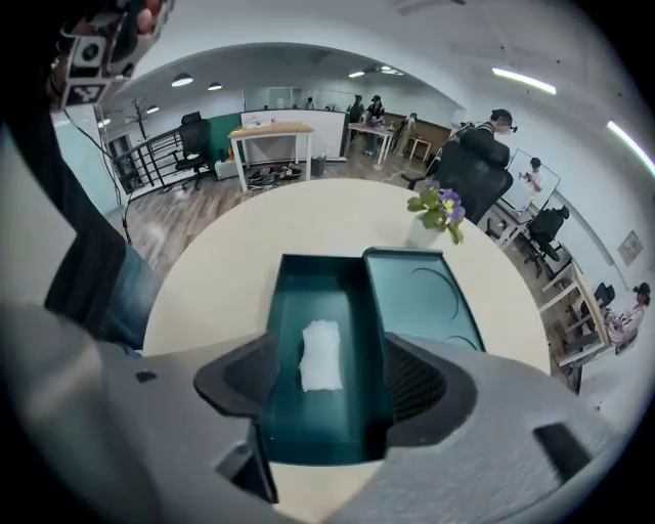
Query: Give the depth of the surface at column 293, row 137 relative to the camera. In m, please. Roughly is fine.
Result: 2.32m
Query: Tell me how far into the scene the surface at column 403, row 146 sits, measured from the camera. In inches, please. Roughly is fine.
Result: 180in
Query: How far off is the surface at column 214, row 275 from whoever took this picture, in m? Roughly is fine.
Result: 0.25m
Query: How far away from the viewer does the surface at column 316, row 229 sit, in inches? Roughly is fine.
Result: 14in
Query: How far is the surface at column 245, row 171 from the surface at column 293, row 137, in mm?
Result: 1057mm
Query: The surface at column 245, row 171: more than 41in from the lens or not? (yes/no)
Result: yes
